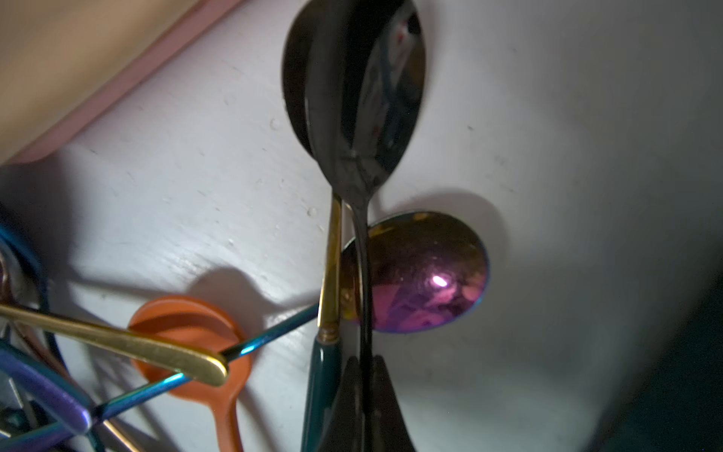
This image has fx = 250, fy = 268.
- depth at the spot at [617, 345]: 0.095 m
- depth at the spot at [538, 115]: 0.084 m
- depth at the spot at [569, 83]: 0.083 m
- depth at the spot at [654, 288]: 0.092 m
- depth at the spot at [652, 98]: 0.083 m
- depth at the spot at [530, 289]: 0.093 m
